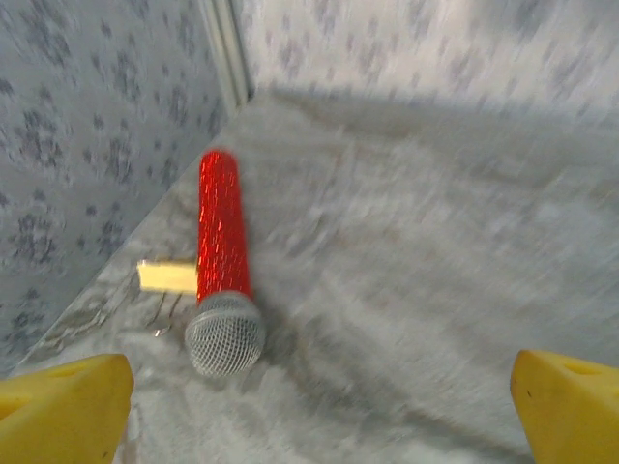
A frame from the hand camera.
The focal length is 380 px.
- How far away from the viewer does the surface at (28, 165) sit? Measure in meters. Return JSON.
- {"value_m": 0.310}
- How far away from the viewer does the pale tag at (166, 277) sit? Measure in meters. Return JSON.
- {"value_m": 0.298}
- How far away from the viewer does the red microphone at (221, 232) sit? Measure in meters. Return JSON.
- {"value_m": 0.303}
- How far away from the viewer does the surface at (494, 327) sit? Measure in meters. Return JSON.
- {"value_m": 0.267}
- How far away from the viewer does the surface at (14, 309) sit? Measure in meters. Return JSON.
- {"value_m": 0.317}
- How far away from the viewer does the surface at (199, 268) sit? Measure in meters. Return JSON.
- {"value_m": 0.283}
